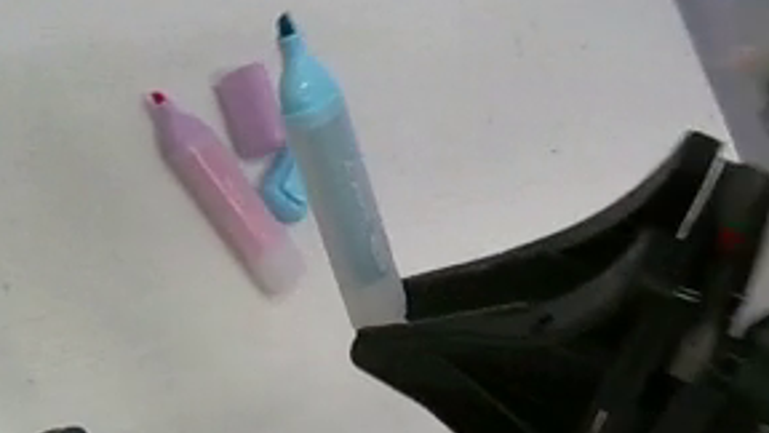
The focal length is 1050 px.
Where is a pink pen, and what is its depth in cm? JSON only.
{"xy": [188, 142], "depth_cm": 46.2}
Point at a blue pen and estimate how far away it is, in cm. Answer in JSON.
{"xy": [313, 108], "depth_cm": 30.9}
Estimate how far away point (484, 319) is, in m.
0.305
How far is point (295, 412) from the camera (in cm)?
47.7
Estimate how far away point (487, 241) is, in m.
0.579
